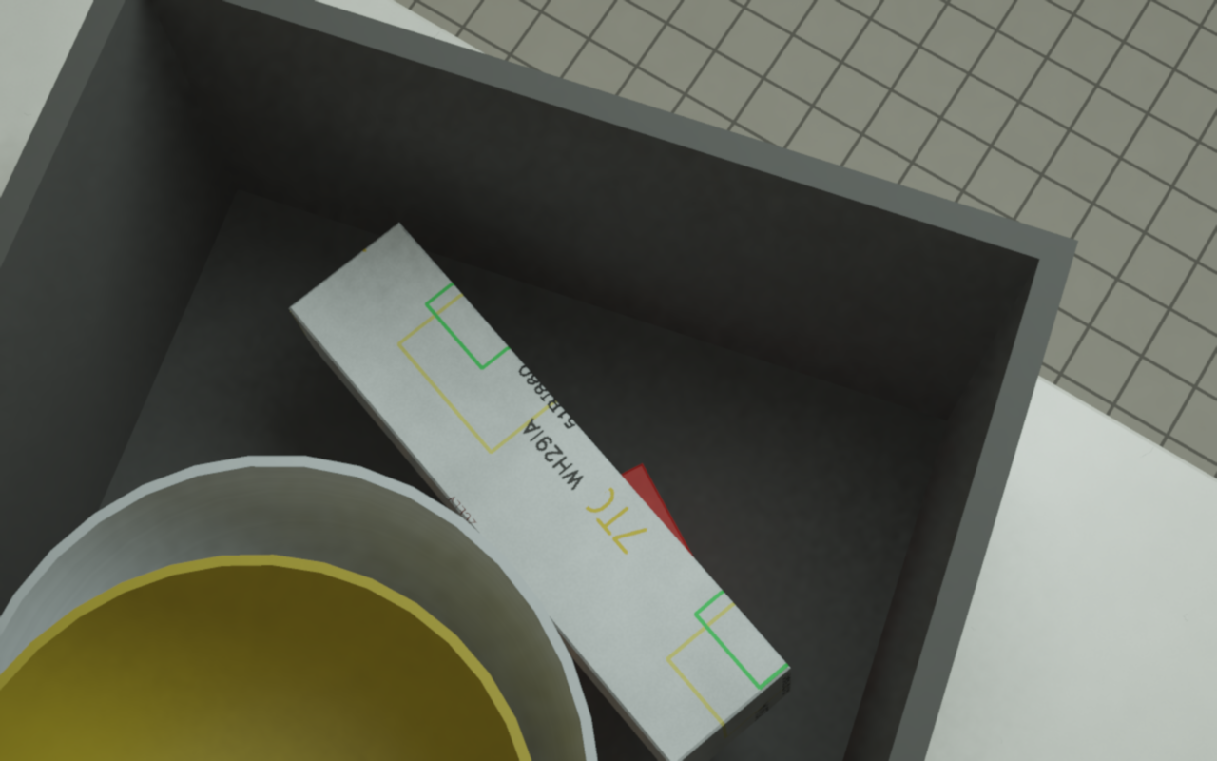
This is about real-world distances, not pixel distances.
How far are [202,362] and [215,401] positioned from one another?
1.6 centimetres

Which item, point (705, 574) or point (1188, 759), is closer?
point (705, 574)

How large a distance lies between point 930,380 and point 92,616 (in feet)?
0.992

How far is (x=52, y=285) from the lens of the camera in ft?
2.014

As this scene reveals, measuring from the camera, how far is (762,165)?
581mm

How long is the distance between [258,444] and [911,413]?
240 mm

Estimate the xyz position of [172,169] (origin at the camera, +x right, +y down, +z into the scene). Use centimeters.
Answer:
(-15.0, -7.2, 68.4)

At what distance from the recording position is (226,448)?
72.9 cm

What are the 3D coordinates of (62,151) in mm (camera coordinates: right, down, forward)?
(-162, -68, 588)

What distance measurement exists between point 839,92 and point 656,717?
1.129m

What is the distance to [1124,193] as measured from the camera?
5.383 feet

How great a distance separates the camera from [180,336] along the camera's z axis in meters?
0.742

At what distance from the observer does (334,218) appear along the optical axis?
75.3 centimetres

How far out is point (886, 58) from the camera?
5.506 ft

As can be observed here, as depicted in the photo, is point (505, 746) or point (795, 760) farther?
point (795, 760)

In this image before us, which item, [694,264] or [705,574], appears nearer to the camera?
[705,574]

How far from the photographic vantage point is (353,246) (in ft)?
2.469
